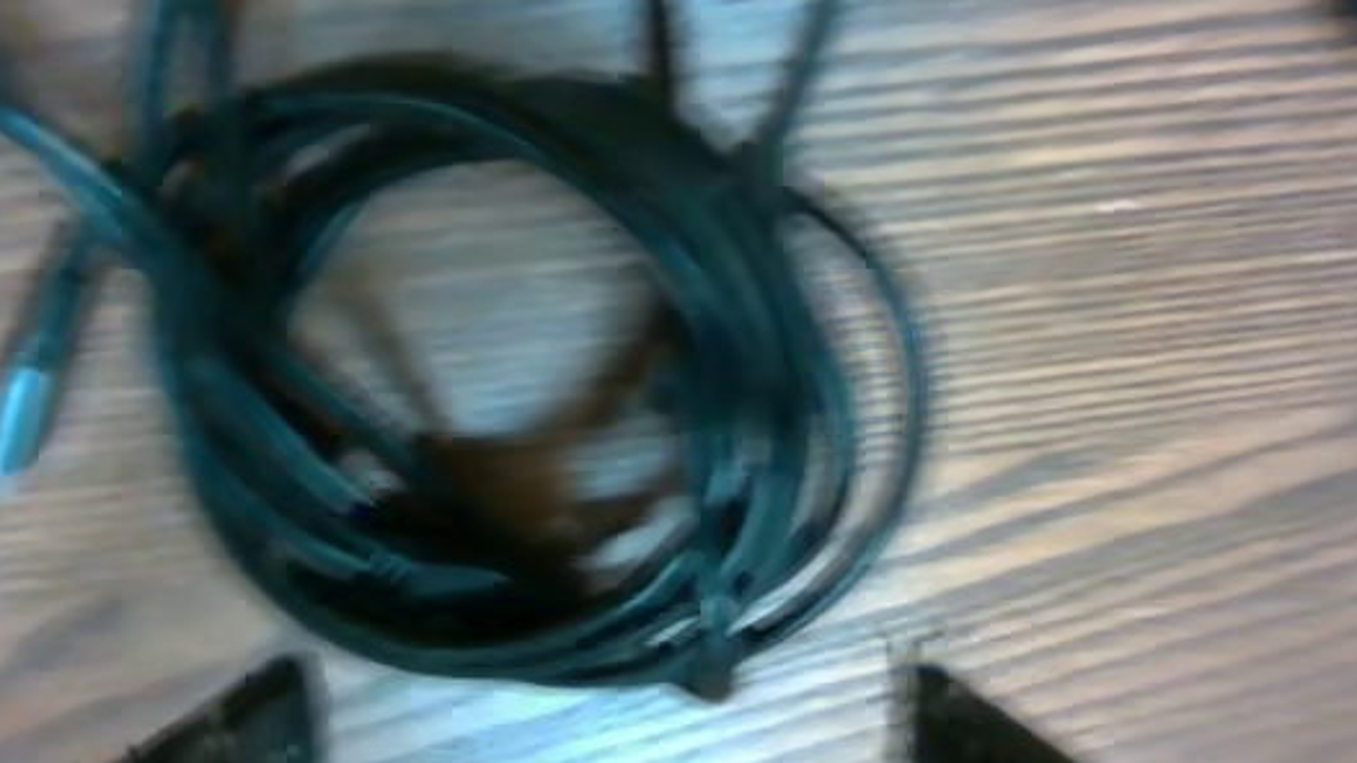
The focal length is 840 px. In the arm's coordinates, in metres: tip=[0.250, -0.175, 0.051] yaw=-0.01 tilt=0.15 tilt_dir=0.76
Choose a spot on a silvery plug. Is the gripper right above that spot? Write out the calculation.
Silvery plug: at (21, 417)
Where the gripper would land: (579, 473)
Error right in the picture ≈ -0.092 m
Error up in the picture ≈ 0.015 m
Picture right, in the arm's axes = (cos(yaw), sin(yaw)) = (cos(-0.01), sin(-0.01)) = (1.000, -0.010)
Picture up, in the arm's axes = (-sin(yaw), cos(yaw)) = (0.010, 1.000)
Move = error right × picture right + error up × picture up = -0.092 × (1.000, -0.010) + 0.015 × (0.010, 1.000) = (-0.092, 0.016) m
Target = tip + move = (0.250, -0.175) + (-0.092, 0.016) = (0.158, -0.159) m
Length of the move = √((-0.092)² + 0.016²) = 0.093 m
Lined up (within 0.02 m)? 0.093 ≥ 0.02, so no
